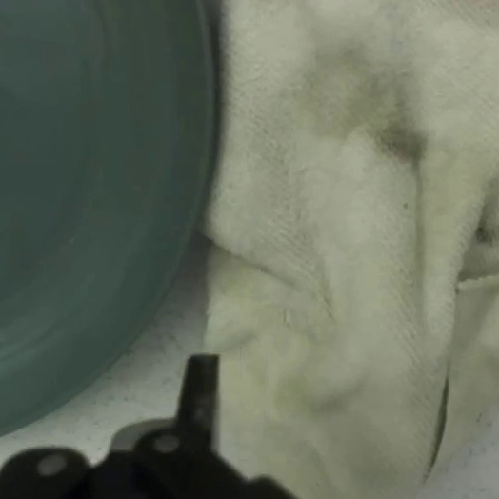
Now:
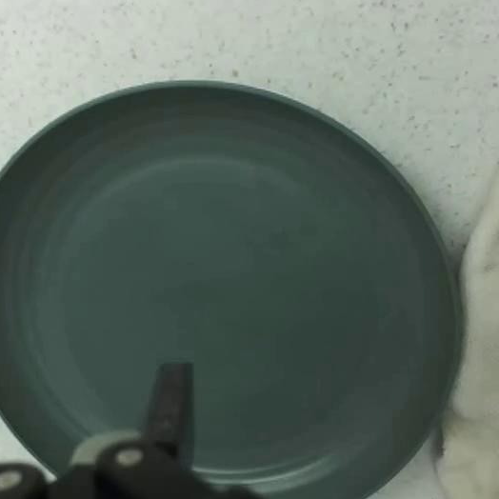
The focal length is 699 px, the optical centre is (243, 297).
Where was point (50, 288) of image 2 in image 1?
out of view
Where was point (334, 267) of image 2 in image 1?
out of view
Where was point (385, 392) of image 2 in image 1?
[118, 223]
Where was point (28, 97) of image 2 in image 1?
out of view
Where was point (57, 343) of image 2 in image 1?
out of view
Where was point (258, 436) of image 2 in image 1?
out of view
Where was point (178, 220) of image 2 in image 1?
out of view
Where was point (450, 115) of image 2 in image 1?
out of view
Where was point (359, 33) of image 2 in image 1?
out of view
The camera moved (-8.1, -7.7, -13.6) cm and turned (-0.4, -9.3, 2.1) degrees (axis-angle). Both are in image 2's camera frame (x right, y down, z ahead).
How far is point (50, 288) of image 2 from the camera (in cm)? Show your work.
Same point in image 1: out of view, so can't triangulate
Estimated depth ~ 38.4 cm
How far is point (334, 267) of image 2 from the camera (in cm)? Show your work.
Same point in image 1: out of view, so can't triangulate
Estimated depth ~ 35.9 cm
